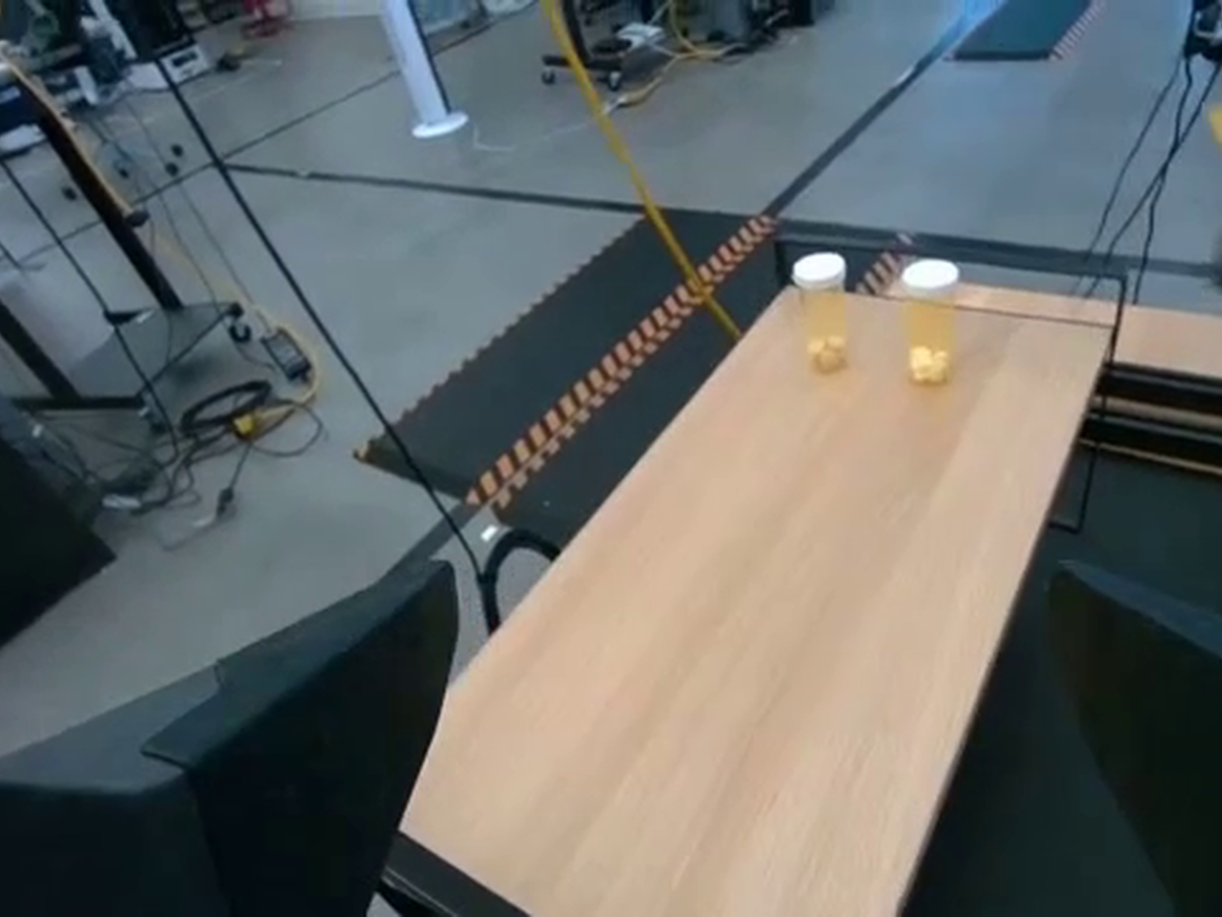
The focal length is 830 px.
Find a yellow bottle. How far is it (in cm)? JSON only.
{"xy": [821, 268], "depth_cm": 42.9}
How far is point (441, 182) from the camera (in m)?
3.679
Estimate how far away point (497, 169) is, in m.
3.653
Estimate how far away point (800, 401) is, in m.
0.445
